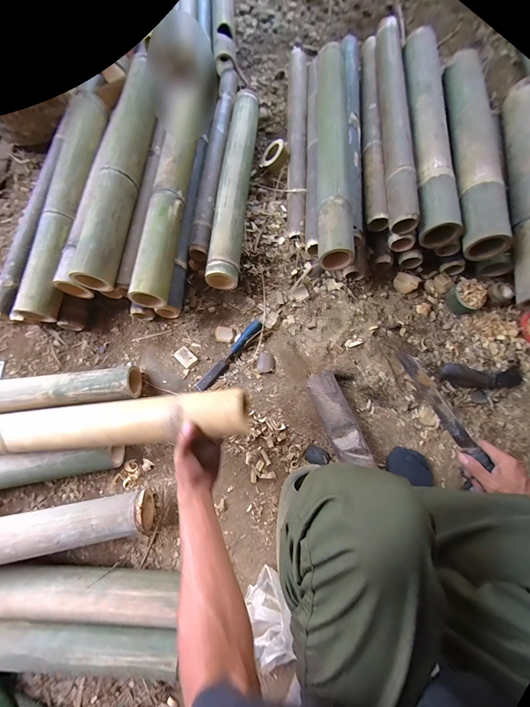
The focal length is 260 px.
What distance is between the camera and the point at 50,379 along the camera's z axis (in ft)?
1.810

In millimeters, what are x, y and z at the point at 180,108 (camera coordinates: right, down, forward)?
(-204, -591, 622)

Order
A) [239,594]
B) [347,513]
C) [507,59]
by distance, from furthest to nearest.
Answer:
1. [507,59]
2. [239,594]
3. [347,513]

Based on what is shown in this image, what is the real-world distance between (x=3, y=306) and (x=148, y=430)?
525 mm

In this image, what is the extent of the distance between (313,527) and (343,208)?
1.839ft

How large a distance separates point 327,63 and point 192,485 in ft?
3.245

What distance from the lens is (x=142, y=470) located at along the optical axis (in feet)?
1.925

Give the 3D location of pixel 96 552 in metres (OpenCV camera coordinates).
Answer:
(-0.361, 0.426, 0.552)

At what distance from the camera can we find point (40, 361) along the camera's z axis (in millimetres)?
636

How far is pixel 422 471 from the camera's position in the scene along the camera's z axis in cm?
56.2

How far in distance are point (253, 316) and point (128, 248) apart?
0.327 meters

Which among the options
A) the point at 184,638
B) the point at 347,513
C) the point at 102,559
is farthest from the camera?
the point at 102,559

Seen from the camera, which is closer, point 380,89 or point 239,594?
point 239,594

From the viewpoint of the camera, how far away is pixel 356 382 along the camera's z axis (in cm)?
63.3

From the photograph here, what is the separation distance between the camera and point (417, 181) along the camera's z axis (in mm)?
570

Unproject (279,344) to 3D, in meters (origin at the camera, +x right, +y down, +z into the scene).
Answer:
(0.037, -0.023, 0.653)

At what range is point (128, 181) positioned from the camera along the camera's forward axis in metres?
0.575

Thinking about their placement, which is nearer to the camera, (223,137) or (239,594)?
(239,594)

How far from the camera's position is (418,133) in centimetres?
62.5

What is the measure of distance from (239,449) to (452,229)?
68.0 centimetres

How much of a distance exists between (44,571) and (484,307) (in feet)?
3.758

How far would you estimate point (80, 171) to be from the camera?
0.620 meters

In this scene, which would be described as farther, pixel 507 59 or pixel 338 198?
pixel 507 59
